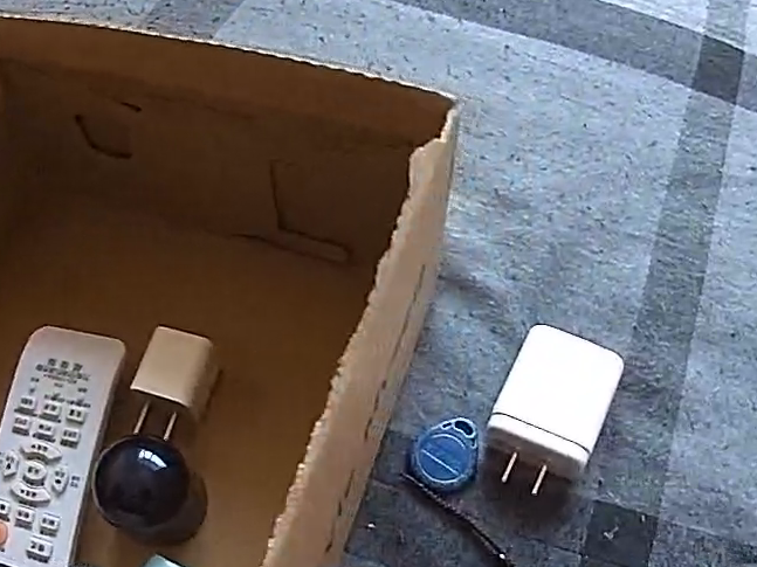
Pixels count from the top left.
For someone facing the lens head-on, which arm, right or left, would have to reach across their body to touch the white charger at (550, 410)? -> right
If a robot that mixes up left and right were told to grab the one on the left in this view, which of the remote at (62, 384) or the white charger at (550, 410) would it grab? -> the white charger
